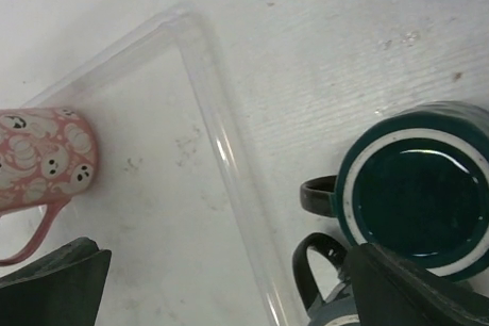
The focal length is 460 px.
Prompt: When the gripper slides sideways to push the pink ghost-patterned mug seen at 17,165, which side of the gripper trails, left or right, from the camera's view?
Response: right

Prompt: Is a leftward sweep from the image centre the one that risks meeting the teal mug seen at 431,191?
Response: no

Prompt: Hand placement for shoving the teal mug seen at 431,191 away from the gripper: right or left side of it, from the camera's view?
Response: left

Prompt: Would a gripper nudging the pink ghost-patterned mug seen at 17,165 straight to the image's closest side edge push it right or left?
Response: left

Prompt: If the camera's near clipping plane were pushed steadily outward, which of the pink ghost-patterned mug seen at 17,165 or the teal mug seen at 431,191 would get clipped first?
Response: the teal mug

